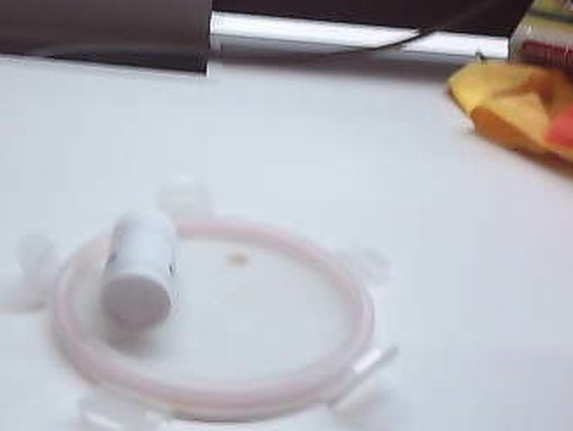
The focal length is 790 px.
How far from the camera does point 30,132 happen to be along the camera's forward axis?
54.6cm

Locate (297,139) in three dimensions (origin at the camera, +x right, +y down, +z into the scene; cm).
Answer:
(0.8, -5.6, 59.2)

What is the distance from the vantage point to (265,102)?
25.87 inches

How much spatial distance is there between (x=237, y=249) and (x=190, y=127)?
17.7 cm

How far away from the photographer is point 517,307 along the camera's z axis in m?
0.423

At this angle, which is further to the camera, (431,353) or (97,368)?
(431,353)

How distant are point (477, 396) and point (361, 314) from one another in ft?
0.225

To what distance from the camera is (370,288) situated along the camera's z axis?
0.422 m

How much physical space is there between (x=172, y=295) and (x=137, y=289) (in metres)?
0.018

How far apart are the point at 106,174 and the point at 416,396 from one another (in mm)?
254

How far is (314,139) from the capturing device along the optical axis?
1.956 feet

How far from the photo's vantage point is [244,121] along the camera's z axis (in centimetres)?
61.2

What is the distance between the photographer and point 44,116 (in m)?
0.572

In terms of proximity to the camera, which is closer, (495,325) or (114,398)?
(114,398)

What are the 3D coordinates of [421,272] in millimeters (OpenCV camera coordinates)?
(74, 32, 444)

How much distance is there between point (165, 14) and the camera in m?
0.754

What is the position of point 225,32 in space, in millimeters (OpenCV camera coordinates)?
(-60, -179, 786)

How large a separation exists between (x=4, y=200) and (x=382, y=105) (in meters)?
0.344

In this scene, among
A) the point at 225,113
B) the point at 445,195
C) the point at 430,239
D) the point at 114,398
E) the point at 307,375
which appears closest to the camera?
the point at 114,398

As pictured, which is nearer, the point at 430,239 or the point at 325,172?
the point at 430,239

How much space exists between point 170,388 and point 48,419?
0.051m

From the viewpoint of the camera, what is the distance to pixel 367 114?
65.6 centimetres

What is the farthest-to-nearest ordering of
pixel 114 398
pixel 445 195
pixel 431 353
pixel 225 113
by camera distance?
pixel 225 113 > pixel 445 195 > pixel 431 353 > pixel 114 398
